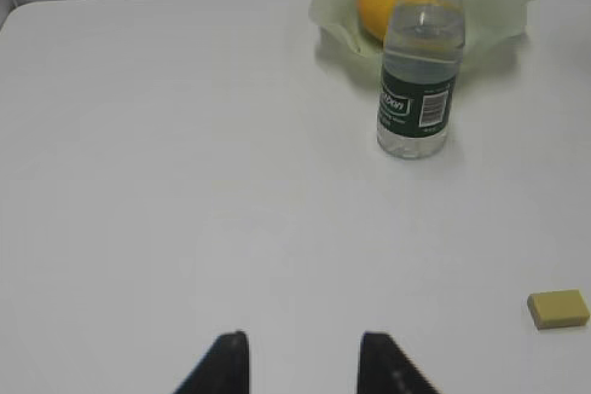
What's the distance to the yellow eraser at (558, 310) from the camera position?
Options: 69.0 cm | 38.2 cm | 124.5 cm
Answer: 38.2 cm
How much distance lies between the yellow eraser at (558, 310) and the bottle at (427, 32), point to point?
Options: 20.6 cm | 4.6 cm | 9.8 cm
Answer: 20.6 cm
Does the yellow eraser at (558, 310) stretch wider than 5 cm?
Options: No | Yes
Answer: No
